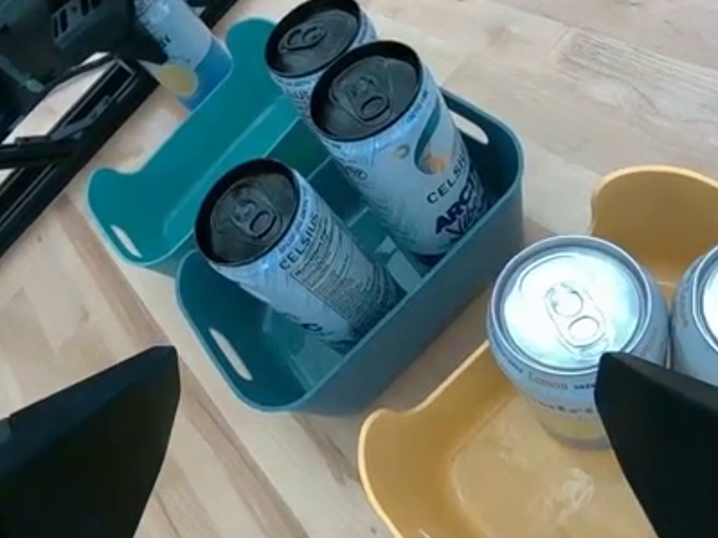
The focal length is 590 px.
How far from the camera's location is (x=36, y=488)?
0.207 feet

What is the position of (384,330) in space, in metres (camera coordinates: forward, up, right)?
(0.298, -0.031, 0.012)

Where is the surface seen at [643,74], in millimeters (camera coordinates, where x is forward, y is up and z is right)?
(388, 127, 186)

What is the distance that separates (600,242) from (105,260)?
1.503ft

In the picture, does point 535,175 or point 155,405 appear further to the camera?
point 535,175

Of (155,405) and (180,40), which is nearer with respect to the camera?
(155,405)

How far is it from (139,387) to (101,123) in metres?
0.608

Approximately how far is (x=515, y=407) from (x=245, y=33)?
35.5cm

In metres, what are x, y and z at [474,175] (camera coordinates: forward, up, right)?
(0.305, 0.048, 0.059)

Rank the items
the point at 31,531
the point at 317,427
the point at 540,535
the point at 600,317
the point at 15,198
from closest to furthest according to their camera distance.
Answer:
the point at 31,531 < the point at 600,317 < the point at 540,535 < the point at 317,427 < the point at 15,198

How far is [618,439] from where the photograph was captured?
0.102m

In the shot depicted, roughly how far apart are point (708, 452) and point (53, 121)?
77.4 centimetres

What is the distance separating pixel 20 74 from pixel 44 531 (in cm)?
301.9

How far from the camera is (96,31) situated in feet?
1.270

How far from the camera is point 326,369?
1.264 feet

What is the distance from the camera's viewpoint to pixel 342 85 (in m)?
0.265

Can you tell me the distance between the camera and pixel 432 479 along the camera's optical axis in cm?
30.9

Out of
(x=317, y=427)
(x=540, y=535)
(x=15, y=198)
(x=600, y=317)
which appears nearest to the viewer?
(x=600, y=317)

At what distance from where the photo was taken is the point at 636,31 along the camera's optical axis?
0.404m

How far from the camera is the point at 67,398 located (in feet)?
0.260

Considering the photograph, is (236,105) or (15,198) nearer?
(236,105)

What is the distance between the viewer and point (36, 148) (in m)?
0.592

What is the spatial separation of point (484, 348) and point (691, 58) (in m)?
0.246
